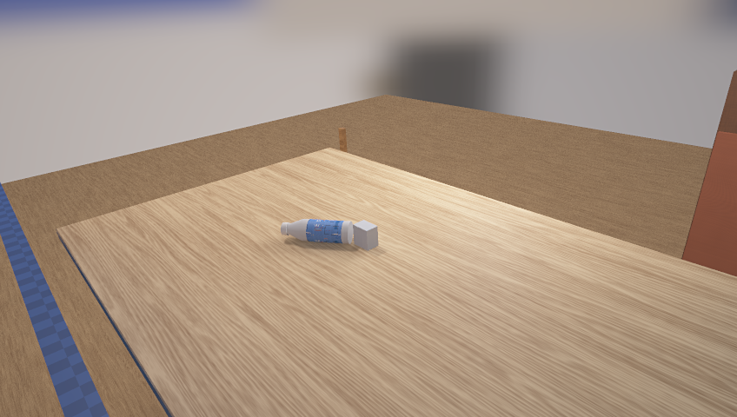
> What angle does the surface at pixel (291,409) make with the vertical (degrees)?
90
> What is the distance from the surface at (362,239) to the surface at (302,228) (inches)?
5.5
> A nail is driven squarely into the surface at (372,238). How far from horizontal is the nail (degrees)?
0
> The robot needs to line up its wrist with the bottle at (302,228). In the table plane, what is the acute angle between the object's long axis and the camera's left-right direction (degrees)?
12
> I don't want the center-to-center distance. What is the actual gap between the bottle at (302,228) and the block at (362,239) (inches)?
0.3
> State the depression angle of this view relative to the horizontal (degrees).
25
